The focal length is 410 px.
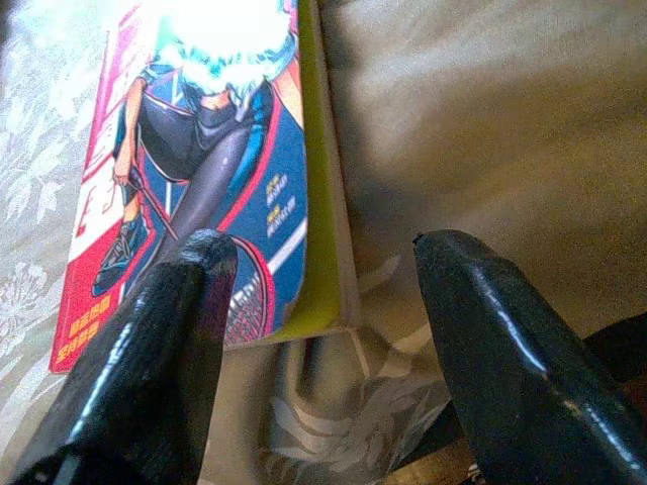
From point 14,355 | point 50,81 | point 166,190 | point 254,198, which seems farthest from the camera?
point 50,81

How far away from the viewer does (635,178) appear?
4.20 inches

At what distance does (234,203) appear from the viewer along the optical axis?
140 mm

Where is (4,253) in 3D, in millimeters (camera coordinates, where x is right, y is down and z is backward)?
(-228, 9, -290)

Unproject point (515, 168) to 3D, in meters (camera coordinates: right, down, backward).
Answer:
(0.054, -0.020, -0.112)

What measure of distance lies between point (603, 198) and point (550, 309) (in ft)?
0.210

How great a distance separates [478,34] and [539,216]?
0.180 feet

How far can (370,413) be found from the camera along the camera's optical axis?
13.9cm

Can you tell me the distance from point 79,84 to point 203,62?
0.211 metres

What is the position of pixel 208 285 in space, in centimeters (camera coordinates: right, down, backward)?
(-2.0, 0.8, -7.3)

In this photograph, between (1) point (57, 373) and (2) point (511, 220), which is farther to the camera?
(1) point (57, 373)

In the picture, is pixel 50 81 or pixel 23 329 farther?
pixel 50 81

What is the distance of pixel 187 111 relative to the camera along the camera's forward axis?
0.568ft

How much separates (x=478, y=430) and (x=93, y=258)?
6.99 inches

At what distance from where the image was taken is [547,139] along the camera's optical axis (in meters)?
0.108

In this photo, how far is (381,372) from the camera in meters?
0.130

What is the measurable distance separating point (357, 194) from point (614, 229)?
7.3cm

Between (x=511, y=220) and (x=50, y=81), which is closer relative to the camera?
(x=511, y=220)

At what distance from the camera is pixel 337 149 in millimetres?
130

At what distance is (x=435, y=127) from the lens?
117 mm

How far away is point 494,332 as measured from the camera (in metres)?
0.064

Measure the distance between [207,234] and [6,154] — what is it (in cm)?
36.8

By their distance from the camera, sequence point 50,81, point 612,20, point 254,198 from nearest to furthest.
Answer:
point 612,20, point 254,198, point 50,81
